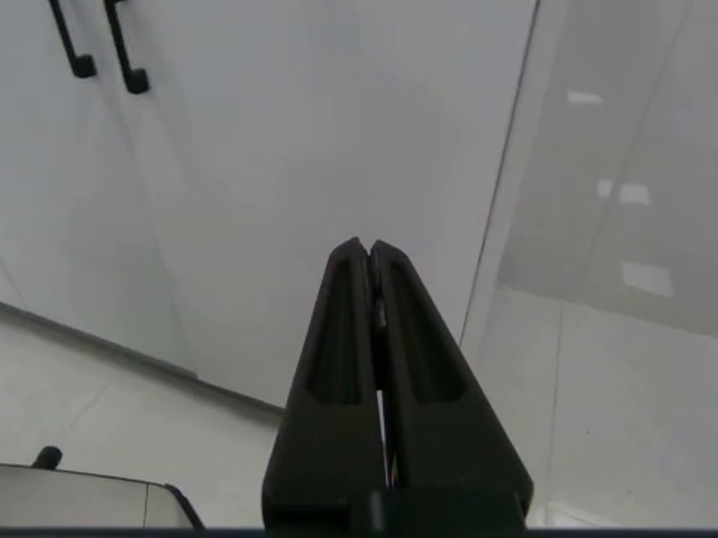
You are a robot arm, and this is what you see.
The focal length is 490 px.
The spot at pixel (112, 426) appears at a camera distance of 84.0 centimeters.
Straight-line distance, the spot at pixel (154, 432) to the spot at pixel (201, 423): 8.2 centimeters.
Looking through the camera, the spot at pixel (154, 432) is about 84.9 centimeters away.
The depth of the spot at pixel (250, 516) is 75.3 centimeters.
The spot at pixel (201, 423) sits 88.7 centimeters from the camera.
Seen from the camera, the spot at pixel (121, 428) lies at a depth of 84.1 centimeters.
